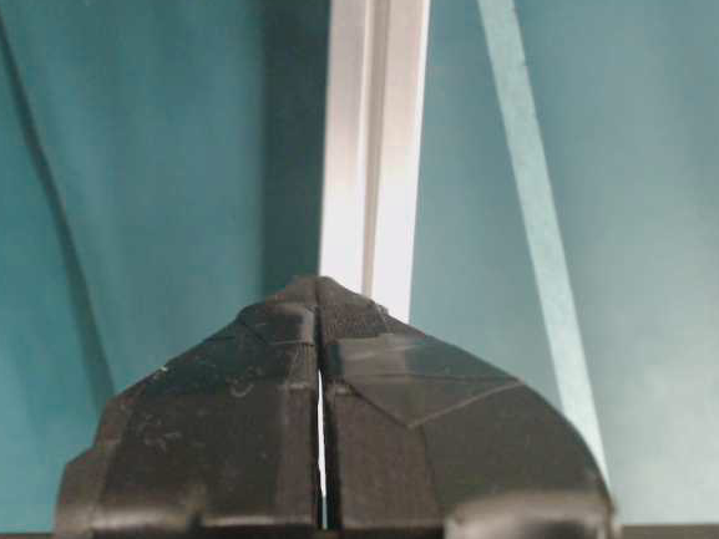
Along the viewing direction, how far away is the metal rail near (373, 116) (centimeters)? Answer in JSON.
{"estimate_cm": 26}
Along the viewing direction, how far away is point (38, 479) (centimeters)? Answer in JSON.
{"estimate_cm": 35}
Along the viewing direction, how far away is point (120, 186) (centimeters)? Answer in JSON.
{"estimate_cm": 32}
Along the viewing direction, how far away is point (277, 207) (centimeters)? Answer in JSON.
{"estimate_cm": 32}
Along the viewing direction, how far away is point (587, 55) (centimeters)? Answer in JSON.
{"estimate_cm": 30}
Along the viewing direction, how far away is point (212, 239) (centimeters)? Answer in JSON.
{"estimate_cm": 32}
